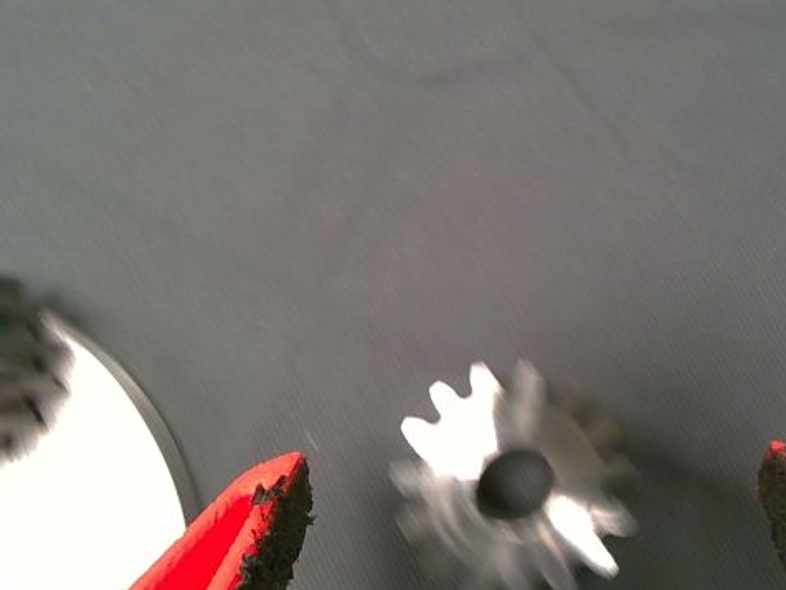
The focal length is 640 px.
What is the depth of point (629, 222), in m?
0.138
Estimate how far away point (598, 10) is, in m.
0.143
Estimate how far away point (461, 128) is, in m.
0.140
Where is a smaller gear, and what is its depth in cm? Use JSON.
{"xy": [516, 488], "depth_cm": 13.2}
